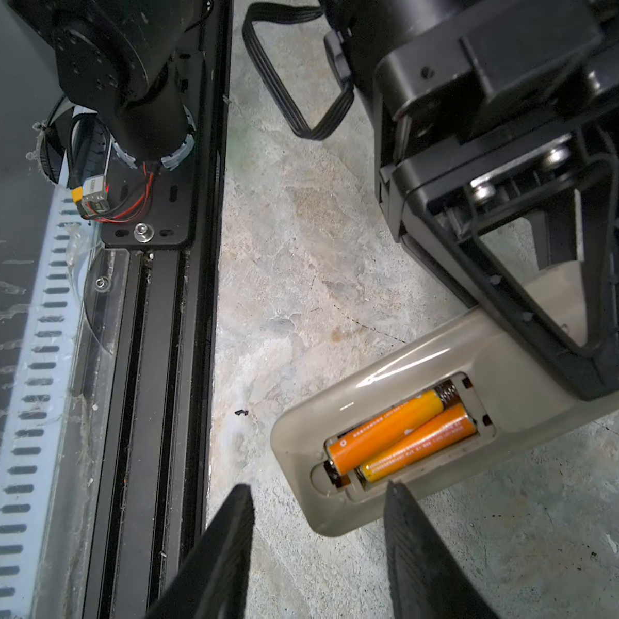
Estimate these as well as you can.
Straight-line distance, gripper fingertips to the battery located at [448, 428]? 0.054 m
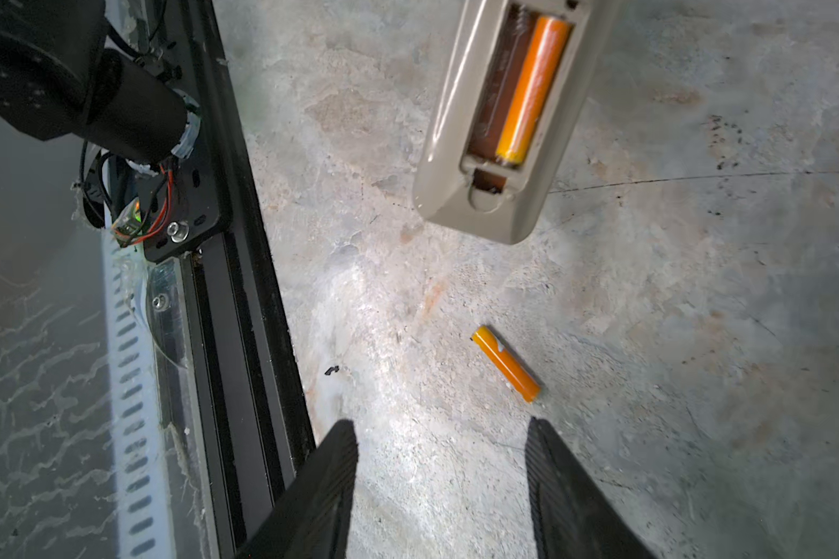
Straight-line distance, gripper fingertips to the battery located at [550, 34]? 0.113 m
